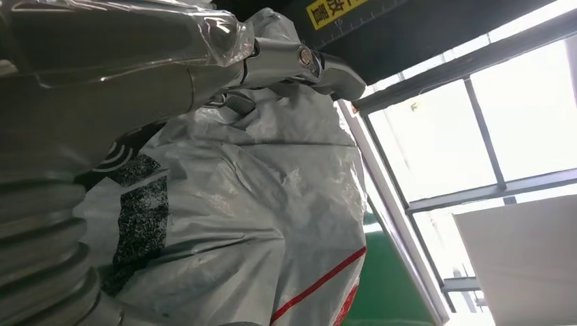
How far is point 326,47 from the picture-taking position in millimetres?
303
